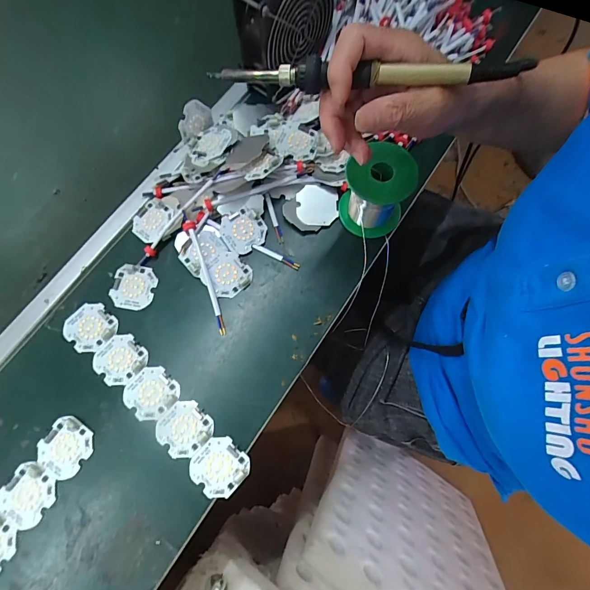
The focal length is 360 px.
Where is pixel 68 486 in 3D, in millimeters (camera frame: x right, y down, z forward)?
(-205, 173, 323)

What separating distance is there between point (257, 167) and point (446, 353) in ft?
0.966

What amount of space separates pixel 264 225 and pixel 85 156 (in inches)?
15.65

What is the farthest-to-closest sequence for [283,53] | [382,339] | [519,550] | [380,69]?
[519,550] → [382,339] → [283,53] → [380,69]

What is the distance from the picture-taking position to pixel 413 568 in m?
0.586

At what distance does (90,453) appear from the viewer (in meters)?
0.329

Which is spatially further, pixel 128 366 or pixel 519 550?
pixel 519 550

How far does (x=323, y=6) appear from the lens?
428 mm

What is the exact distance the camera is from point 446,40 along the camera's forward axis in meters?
0.444

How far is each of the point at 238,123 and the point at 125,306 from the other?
24.2 centimetres

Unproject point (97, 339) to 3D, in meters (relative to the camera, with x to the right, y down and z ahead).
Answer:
(-0.200, 0.045, 0.362)

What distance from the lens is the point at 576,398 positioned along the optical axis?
0.214 meters

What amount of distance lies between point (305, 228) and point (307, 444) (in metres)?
0.806

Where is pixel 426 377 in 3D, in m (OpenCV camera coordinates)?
(0.164, 0.103, 0.444)

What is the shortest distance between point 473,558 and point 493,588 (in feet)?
0.198

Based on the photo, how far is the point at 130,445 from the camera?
0.331 m

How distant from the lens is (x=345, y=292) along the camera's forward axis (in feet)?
1.228

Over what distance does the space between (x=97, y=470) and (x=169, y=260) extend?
0.210 metres

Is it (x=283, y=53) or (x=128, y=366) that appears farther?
(x=283, y=53)

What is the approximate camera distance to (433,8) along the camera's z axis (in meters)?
0.437

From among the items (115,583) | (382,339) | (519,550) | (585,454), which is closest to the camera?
(585,454)

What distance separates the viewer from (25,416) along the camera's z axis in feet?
1.122

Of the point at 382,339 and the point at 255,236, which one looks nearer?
the point at 255,236
